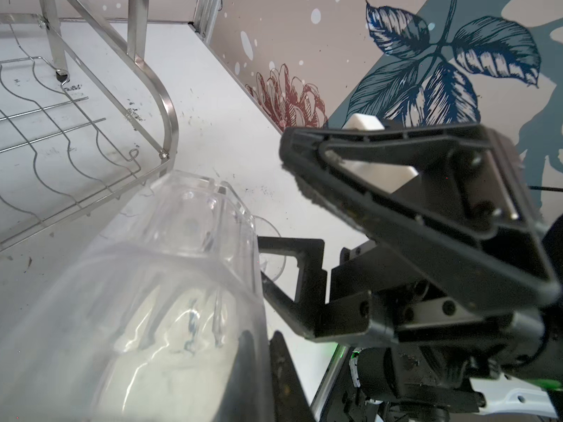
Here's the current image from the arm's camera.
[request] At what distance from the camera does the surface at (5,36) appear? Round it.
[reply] From the lens, the surface at (5,36) is about 12in away.
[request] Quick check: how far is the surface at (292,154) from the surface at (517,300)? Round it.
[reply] The surface at (292,154) and the surface at (517,300) sit about 3in from each other.
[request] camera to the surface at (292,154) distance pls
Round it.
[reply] The image puts the surface at (292,154) at a depth of 3in.
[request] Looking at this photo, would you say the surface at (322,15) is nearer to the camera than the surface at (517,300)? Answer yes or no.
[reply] No
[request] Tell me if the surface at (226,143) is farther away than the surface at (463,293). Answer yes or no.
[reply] Yes
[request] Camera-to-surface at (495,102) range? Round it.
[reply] The surface at (495,102) sits 16in from the camera.
